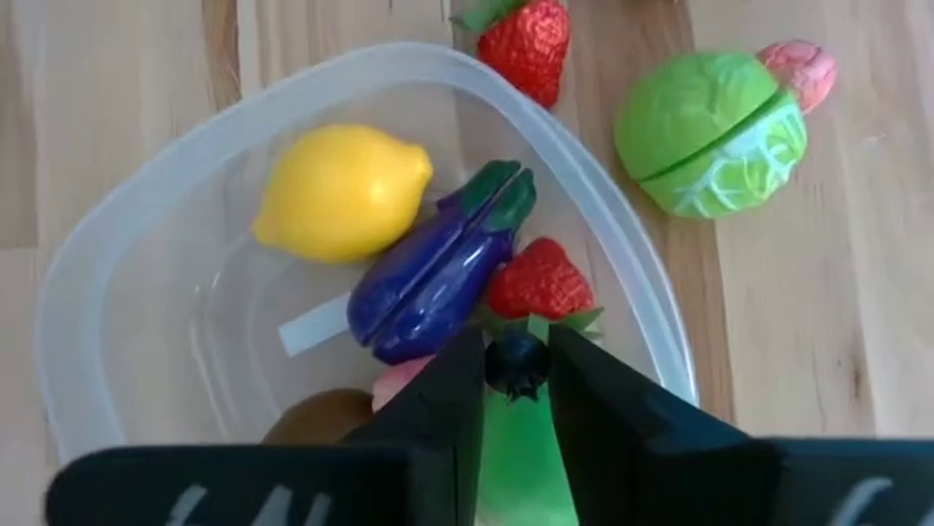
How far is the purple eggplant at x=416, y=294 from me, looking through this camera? 13.6 centimeters
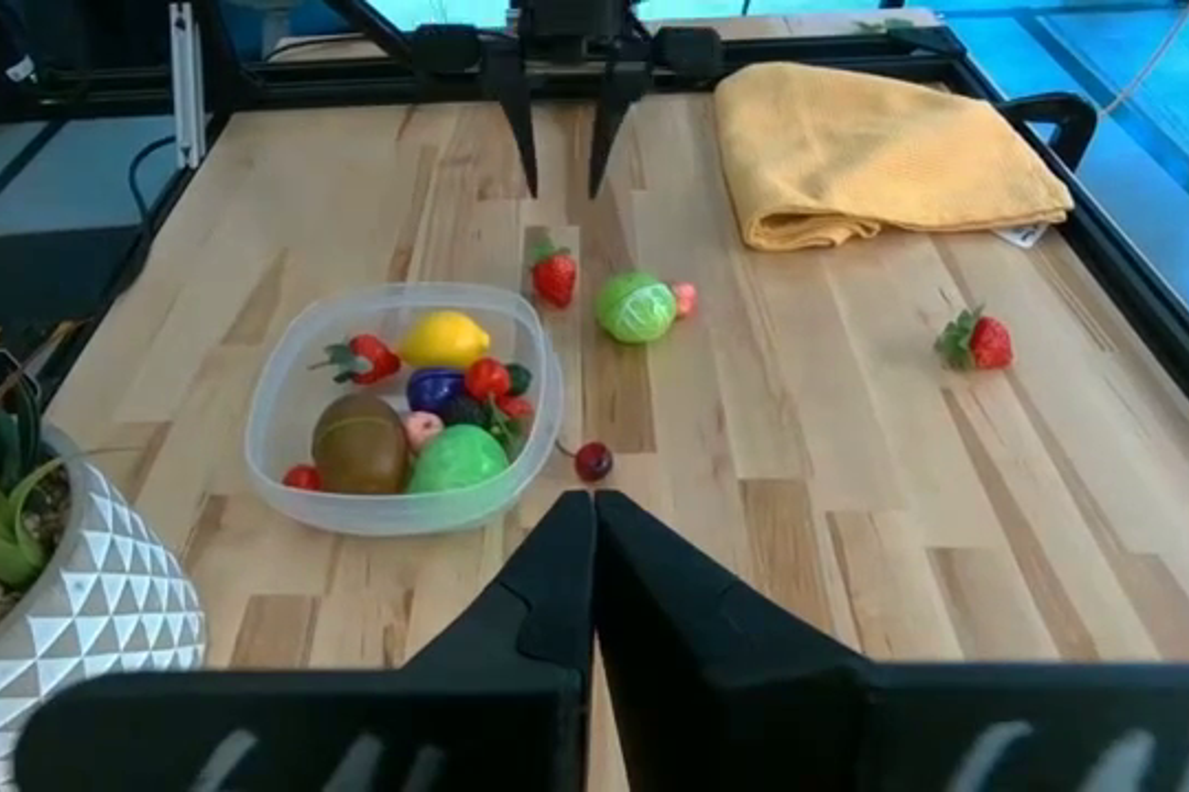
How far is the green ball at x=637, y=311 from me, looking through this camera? 45.2 centimeters
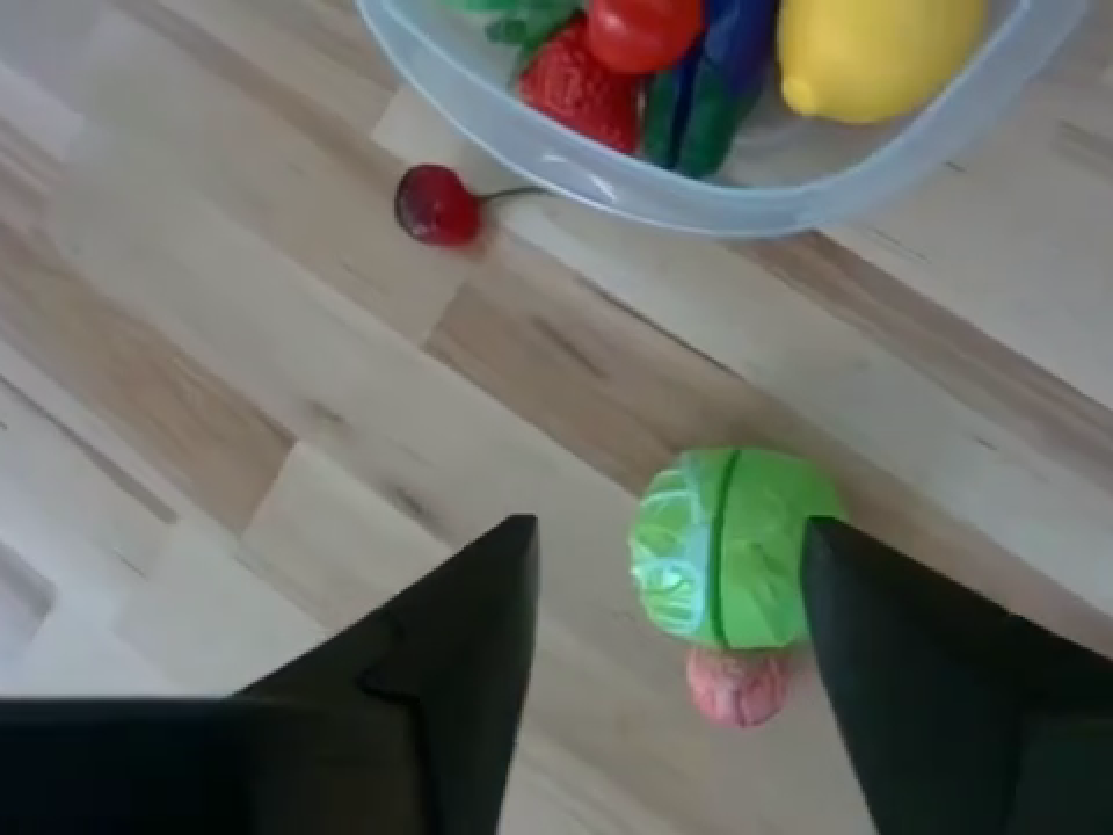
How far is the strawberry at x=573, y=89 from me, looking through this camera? 17.5 centimeters
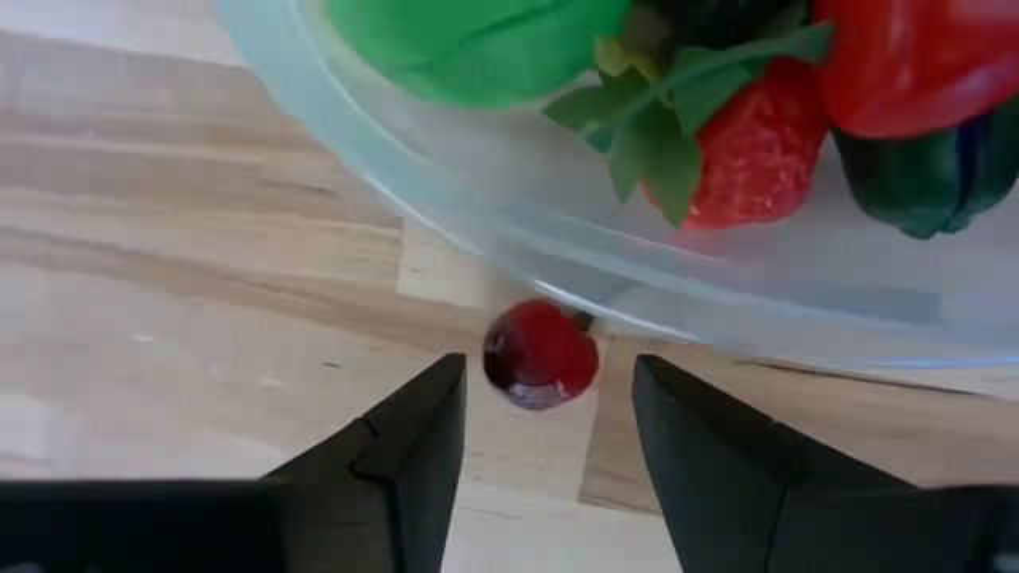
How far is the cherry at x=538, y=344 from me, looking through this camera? 10.0 centimeters
